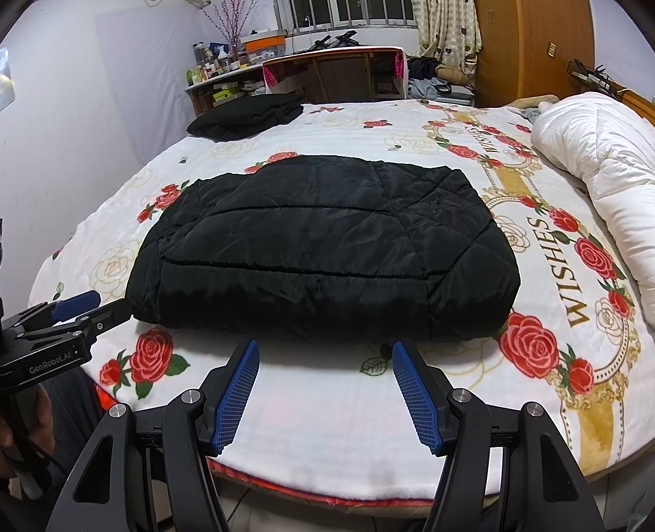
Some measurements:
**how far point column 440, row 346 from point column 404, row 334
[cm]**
Approximately 6.9 cm.

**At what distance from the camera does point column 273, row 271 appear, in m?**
Maybe 0.251 m.

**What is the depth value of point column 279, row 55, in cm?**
Approximately 155.1 cm.

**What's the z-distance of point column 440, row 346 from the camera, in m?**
Estimated at 0.279 m.

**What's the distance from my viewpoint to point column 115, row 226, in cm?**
The camera is 53.2 cm from point column 115, row 226.

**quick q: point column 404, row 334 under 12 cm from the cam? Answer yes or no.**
No

